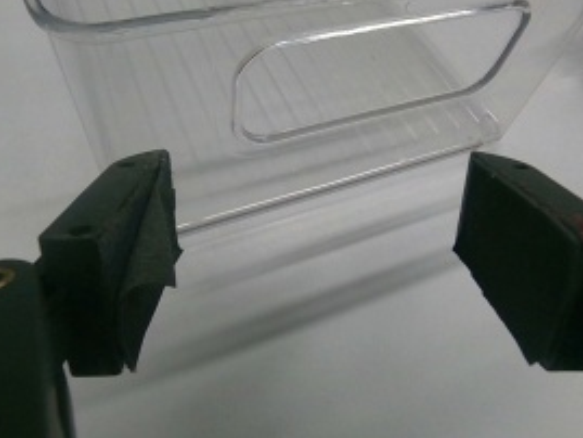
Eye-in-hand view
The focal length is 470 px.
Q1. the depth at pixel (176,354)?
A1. Maybe 0.129 metres.

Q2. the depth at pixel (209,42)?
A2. Maybe 0.090 metres.

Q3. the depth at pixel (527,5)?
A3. Maybe 0.123 metres.

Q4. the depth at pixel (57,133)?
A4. Maybe 0.164 metres.

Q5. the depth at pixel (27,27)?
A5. Maybe 0.192 metres.

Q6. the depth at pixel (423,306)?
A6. Maybe 0.147 metres.

